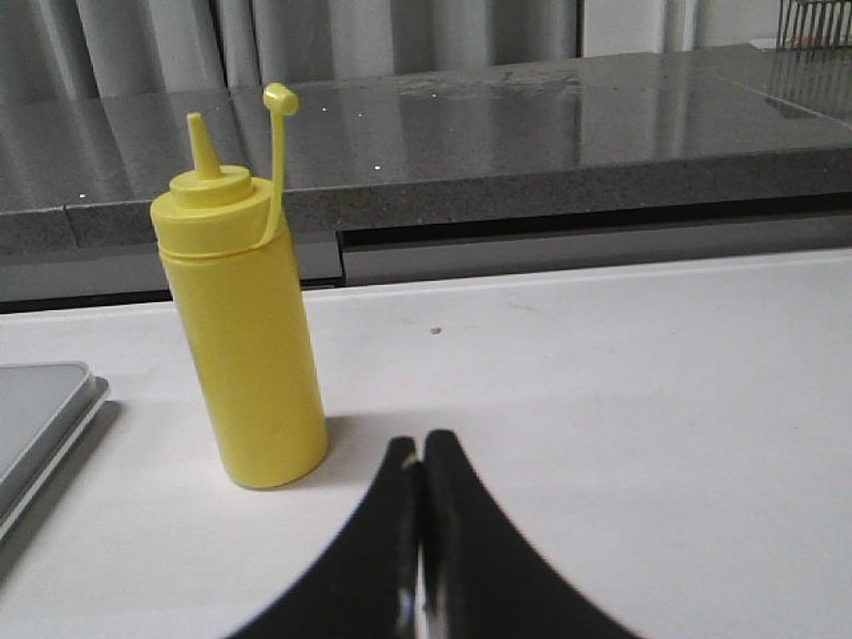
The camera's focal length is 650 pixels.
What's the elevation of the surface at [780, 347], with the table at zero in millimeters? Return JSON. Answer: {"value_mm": 0}
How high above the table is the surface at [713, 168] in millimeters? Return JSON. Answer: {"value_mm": 84}
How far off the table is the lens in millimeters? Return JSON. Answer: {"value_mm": 260}
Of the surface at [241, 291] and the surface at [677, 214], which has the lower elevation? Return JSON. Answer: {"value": "surface at [677, 214]"}
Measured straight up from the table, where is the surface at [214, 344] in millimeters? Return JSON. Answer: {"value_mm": 98}
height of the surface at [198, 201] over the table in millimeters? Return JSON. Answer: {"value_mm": 169}
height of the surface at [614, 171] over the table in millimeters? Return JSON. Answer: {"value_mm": 89}
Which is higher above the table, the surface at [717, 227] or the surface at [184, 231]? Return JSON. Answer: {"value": "surface at [184, 231]"}
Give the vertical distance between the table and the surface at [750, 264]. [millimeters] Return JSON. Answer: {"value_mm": 0}
